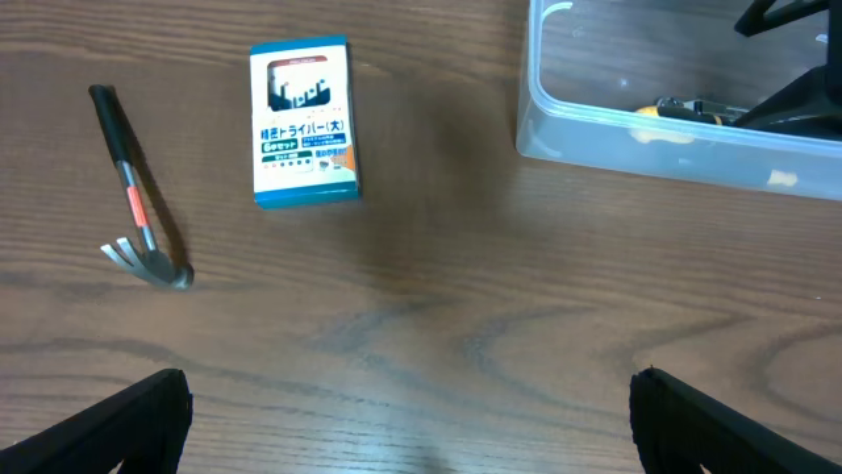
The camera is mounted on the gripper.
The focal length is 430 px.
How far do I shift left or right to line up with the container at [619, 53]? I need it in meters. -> 0.167 meters to the right.
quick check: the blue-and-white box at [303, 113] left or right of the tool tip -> Left.
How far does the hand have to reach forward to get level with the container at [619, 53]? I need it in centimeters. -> 32.6 centimeters.
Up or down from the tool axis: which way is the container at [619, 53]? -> Up.
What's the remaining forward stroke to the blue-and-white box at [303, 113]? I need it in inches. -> 10.4 inches.
